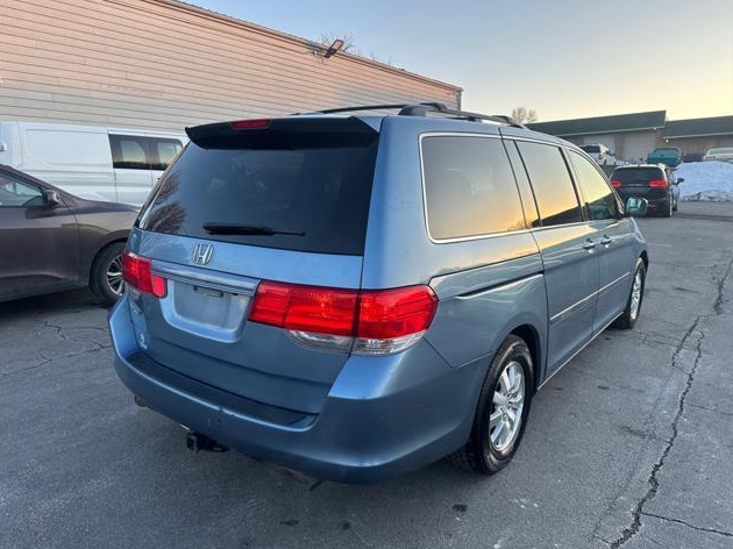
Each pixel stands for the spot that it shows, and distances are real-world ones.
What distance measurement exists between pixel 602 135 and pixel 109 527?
57.1m

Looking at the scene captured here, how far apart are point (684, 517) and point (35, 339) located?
5.23 meters

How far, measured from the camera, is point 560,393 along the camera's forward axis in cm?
384

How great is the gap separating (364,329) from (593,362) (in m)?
3.22

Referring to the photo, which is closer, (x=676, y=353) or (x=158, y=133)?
(x=676, y=353)

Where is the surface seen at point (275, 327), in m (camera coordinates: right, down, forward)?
(-0.36, 0.21, 2.04)

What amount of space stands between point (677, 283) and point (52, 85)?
38.1 feet

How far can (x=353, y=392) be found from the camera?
1912 mm

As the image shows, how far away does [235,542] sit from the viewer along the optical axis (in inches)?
91.2

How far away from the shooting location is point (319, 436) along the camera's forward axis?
1.97 metres

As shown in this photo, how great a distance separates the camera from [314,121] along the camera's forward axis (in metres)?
2.25

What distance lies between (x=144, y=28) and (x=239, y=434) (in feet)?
38.8

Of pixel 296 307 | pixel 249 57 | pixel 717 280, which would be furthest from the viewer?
pixel 249 57

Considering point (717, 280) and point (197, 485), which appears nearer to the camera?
point (197, 485)

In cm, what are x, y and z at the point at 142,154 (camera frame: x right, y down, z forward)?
(-390, -210, 908)

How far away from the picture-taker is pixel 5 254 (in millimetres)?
5039

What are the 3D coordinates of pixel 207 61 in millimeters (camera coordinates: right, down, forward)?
(-3851, -5178, 12641)

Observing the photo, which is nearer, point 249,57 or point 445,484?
point 445,484

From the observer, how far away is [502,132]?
300 cm

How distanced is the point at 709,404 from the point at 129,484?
3784mm

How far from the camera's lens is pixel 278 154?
239 cm

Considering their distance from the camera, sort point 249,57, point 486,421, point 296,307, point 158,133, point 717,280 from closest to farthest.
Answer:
point 296,307 → point 486,421 → point 717,280 → point 158,133 → point 249,57

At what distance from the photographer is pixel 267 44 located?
13.8 m
